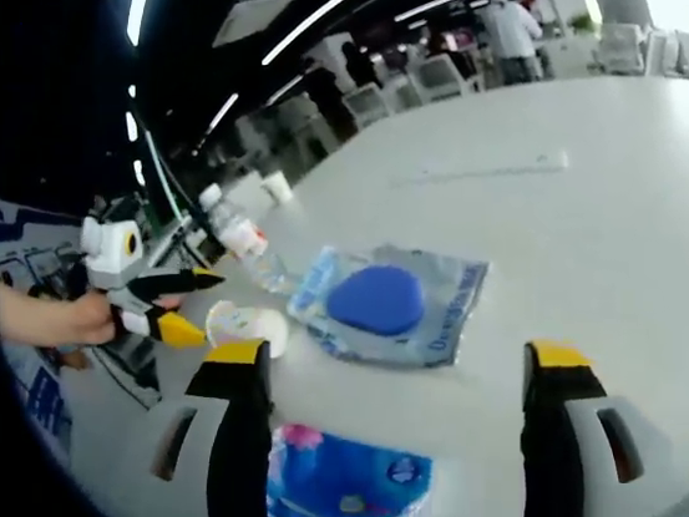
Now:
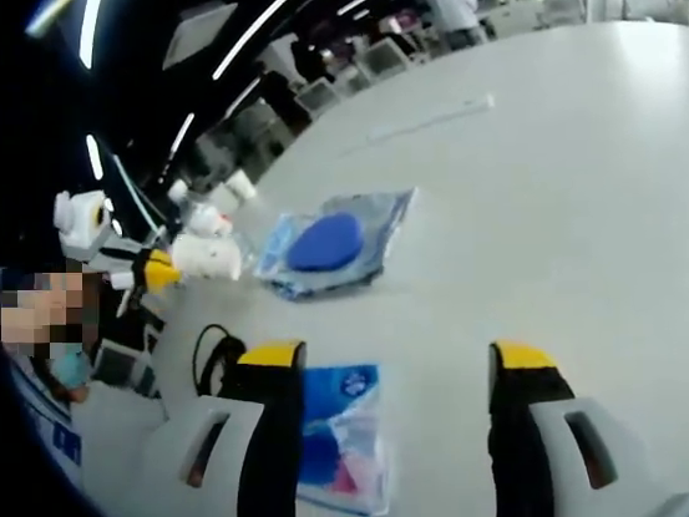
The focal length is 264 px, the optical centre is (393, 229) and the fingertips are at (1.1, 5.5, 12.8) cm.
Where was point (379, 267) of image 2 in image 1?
[448, 358]
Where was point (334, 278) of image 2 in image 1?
[388, 349]
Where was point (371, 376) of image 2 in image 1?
[423, 469]
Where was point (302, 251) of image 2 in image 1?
[347, 299]
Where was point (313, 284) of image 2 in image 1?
[360, 348]
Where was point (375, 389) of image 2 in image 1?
[428, 484]
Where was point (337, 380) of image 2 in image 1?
[381, 463]
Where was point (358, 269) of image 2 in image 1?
[420, 349]
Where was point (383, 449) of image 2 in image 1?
out of view
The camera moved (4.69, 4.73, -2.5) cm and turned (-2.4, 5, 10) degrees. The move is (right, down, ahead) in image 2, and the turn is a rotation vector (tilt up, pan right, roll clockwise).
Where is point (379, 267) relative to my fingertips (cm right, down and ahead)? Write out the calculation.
In image 1: (448, 358)
Lens distortion: too large to triangulate
Estimated depth ≈ 19.2 cm
Right of the camera = (x - centre x) × depth / focal length = (379 - 393) × 19.2 / 264 = -1.0 cm
Down from the camera = (y - centre y) × depth / focal length = (267 - 229) × 19.2 / 264 = 2.8 cm
From the fingertips = (right, down, depth) - fingertips = (-1.0, 2.8, 19.2) - (1.1, 5.5, 12.8) = (-2.1, -2.7, 6.4) cm
Is that point where the fingertips would close? no
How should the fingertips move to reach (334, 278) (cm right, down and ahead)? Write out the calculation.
In image 1: (388, 349)
Lens distortion: too large to triangulate
Estimated depth ≈ 22.8 cm
Right of the camera ≈ -5.2 cm
Down from the camera ≈ 4.4 cm
From the fingertips = (right, down, depth) - fingertips = (-5.2, 4.4, 22.8) - (1.1, 5.5, 12.8) = (-6.3, -1.1, 10.0) cm
Is that point where the fingertips would close? no
